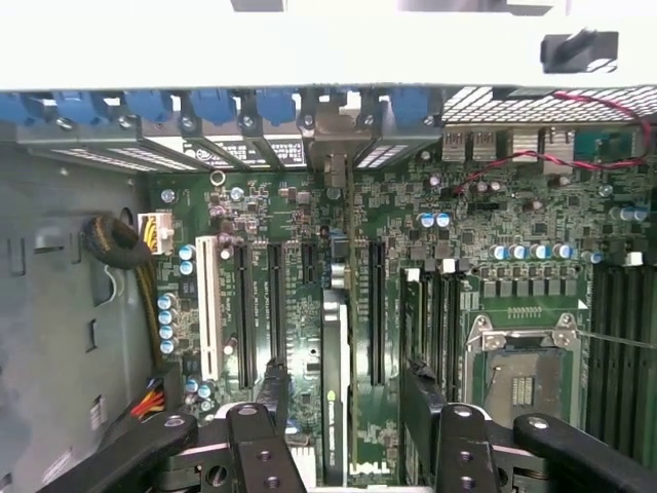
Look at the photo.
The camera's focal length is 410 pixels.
how far away is the motherboard at x=492, y=236 from the camera in this shot
[cm]

25

Give me the range from the camera to the point at x=183, y=405. [cm]

25

Depth estimate for the point at x=16, y=376, please. [cm]

14

Identify whichever of the point at x=80, y=390 and the point at x=179, y=39 lies farther from the camera.

point at x=80, y=390

For this photo, is the gpu at x=337, y=386 or the point at x=237, y=182 closer to the camera?

gpu at x=337, y=386

Judge whether the point at x=458, y=224 lies more than 60 centimetres away from the camera.

nope

depth of the point at x=325, y=50
[cm]

9

If you stretched a string from the gpu at x=337, y=386 straight to the motherboard at x=492, y=236, how long would it be in cm?

14

